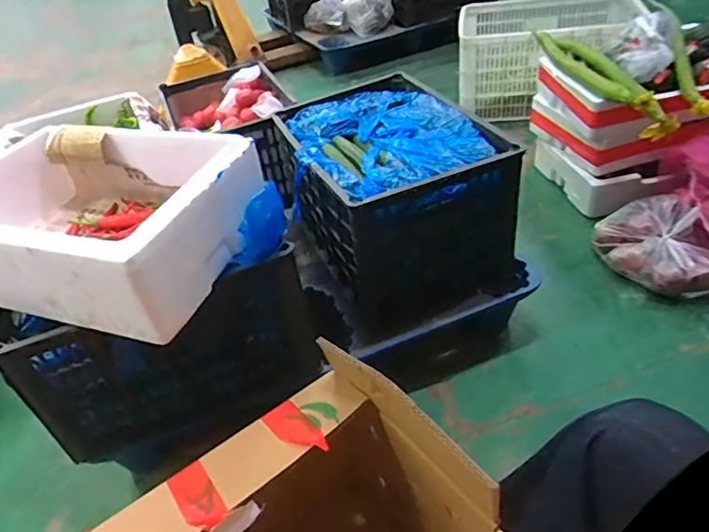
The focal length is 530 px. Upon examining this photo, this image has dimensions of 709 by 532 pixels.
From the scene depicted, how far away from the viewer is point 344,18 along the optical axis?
8.452 ft

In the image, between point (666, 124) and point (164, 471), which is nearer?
point (164, 471)

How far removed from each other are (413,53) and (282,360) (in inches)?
73.63

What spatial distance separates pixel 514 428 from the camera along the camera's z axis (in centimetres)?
100.5

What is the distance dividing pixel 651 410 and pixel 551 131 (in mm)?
1271

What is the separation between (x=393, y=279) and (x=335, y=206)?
0.642 ft

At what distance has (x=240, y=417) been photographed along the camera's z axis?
1033mm

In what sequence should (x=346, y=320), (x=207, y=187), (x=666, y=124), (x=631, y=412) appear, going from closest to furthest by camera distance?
(x=631, y=412) → (x=207, y=187) → (x=346, y=320) → (x=666, y=124)

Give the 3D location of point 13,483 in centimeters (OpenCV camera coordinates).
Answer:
(-69.8, 44.5, 103.3)

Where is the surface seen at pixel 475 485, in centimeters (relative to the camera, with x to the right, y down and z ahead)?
(12.9, 23.5, 57.3)

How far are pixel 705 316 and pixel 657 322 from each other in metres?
0.10

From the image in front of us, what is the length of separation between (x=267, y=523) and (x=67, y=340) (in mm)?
430

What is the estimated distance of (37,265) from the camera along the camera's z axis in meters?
0.64

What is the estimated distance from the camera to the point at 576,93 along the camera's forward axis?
4.722 feet

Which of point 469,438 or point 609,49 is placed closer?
point 469,438

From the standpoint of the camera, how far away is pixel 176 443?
1000 millimetres

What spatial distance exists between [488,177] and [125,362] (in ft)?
2.29

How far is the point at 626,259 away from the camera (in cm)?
128.3

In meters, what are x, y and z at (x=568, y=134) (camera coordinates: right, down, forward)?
(0.598, -0.370, 1.523)

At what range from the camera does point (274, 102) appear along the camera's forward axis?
4.600 feet

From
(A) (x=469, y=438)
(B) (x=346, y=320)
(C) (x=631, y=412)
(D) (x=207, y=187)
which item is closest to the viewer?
(C) (x=631, y=412)

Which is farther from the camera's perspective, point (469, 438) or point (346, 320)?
point (346, 320)

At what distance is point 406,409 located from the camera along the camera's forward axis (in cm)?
62.9
